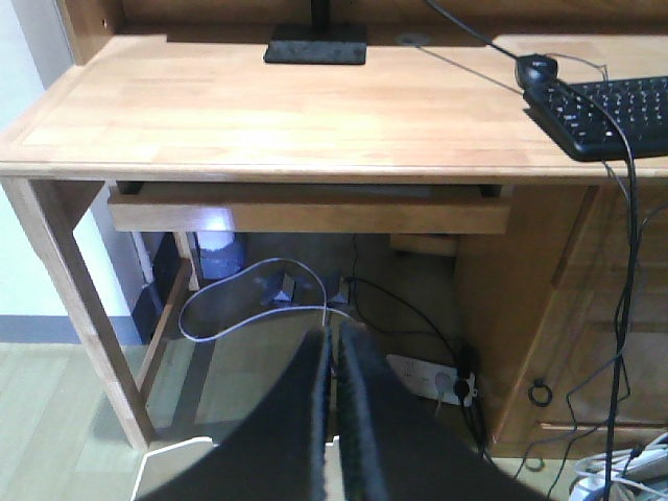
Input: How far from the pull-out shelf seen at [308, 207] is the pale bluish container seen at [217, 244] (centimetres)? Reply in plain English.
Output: As the crow flies, the pale bluish container seen at [217, 244] to the pull-out shelf seen at [308, 207] is 87.2 cm.
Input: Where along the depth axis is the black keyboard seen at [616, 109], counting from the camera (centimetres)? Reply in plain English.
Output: In this image, the depth of the black keyboard seen at [616, 109] is roughly 67.5 cm.
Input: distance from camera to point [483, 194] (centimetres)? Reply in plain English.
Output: The distance between the lens and point [483, 194] is 68.8 cm.
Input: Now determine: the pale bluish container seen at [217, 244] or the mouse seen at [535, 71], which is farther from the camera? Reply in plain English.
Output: Between the pale bluish container seen at [217, 244] and the mouse seen at [535, 71], the greater distance from the camera belongs to the pale bluish container.
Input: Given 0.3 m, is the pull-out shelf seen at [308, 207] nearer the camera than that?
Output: no
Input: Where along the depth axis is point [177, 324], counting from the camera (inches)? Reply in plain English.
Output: In camera coordinates, point [177, 324] has a depth of 54.7 in.
